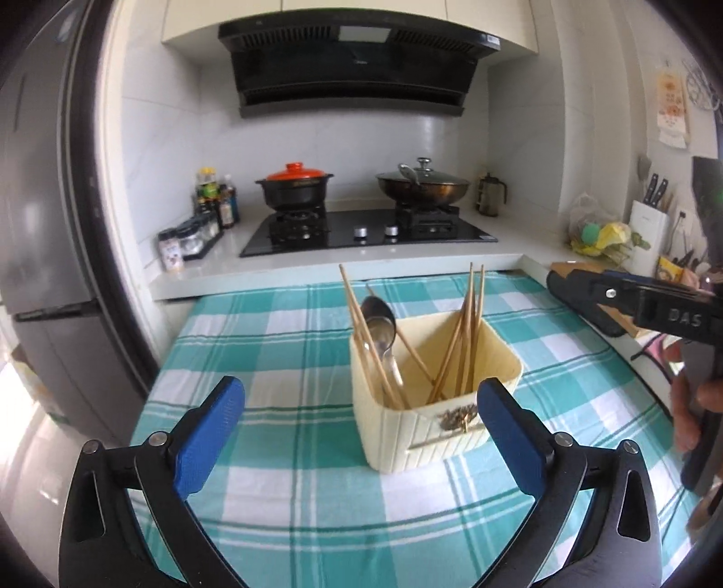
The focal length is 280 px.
Prompt: Locate a hob with one point. If something is missing from the image, reply "unknown".
Response: (362, 231)

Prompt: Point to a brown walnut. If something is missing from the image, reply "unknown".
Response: unknown

Prompt: Say whether the teal checked tablecloth located at (280, 344) is located less than 30 centimeters from the camera that shot this. If something is missing from the image, reply "unknown".
Response: nope

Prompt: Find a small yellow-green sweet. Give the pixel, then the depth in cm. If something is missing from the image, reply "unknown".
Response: unknown

Prompt: From the camera, how far is pixel (308, 418) (cm)?
Response: That's 31.9 centimeters.

Prompt: How far away from the viewer does the red-lidded pot sit (cm)? If something is missing from the image, reply "unknown".
Response: Roughly 69.8 centimeters.

Prompt: Depth-wise, which is further back, the cream ribbed utensil holder or pixel (360, 177)? If something is missing from the image, reply "unknown".
Response: I'd go with pixel (360, 177).

